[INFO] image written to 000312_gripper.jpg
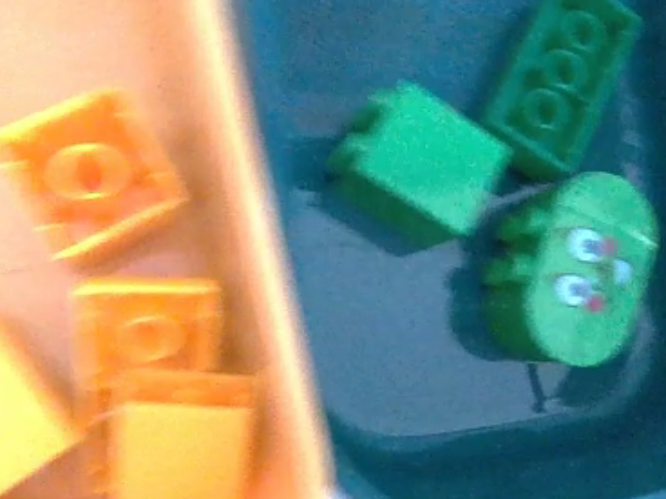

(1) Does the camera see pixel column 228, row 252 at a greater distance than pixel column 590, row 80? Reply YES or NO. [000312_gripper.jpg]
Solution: NO
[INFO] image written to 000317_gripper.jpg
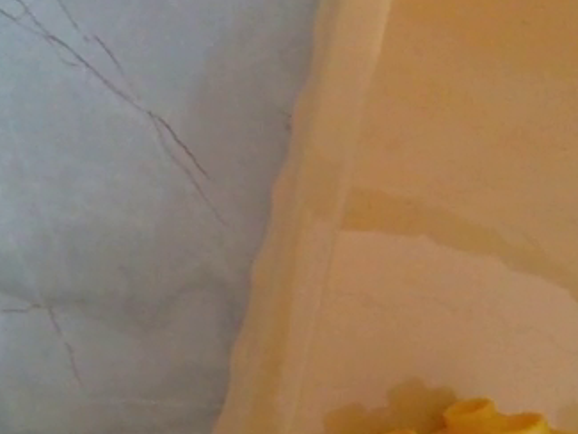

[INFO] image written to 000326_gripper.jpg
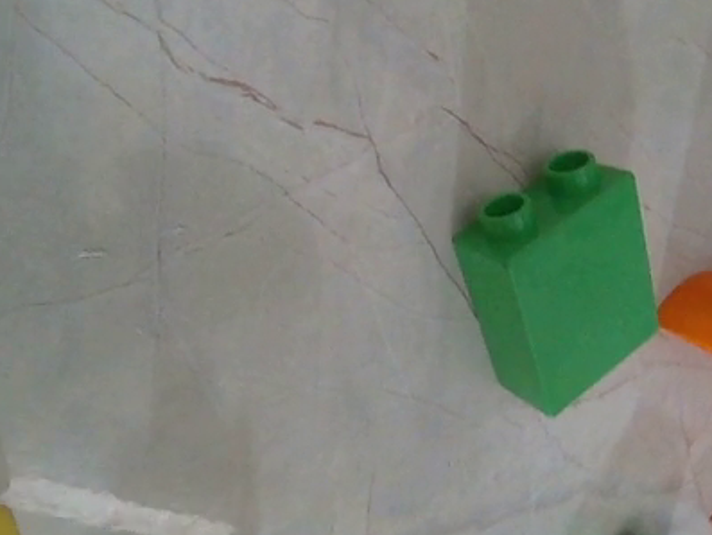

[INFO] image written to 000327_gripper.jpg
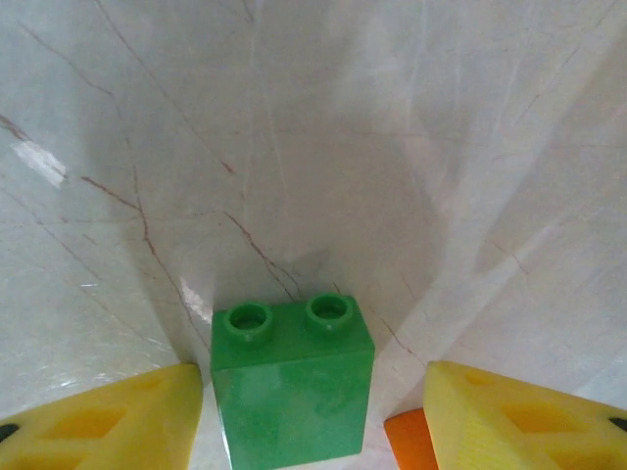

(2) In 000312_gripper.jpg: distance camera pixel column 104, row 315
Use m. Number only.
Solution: 0.179
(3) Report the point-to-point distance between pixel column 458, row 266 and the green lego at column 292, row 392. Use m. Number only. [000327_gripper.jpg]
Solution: 0.046
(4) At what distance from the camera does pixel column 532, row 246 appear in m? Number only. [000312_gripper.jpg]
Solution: 0.221
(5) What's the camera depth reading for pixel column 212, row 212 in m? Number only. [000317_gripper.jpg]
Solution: 0.135
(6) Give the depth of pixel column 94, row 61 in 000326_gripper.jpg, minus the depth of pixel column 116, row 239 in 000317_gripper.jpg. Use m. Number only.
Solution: -0.039
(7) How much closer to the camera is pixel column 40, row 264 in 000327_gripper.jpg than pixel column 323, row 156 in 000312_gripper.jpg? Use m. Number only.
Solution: 0.164
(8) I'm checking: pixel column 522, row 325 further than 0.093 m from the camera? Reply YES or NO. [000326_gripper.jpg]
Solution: YES
